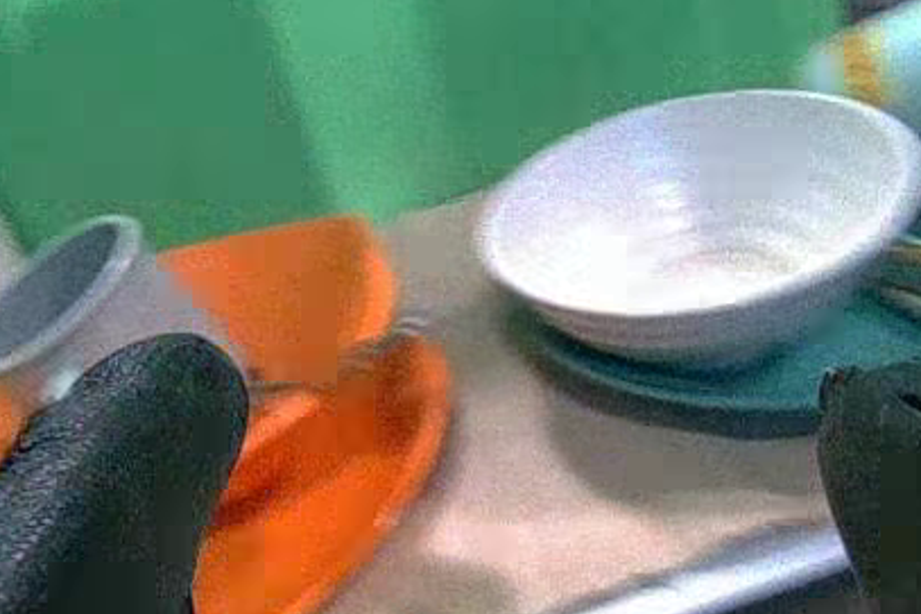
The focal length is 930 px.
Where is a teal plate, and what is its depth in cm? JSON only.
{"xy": [770, 397], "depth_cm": 31.6}
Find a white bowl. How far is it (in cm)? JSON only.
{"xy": [689, 229], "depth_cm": 38.1}
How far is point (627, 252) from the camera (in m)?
0.38
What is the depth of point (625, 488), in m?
0.32
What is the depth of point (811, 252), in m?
0.34
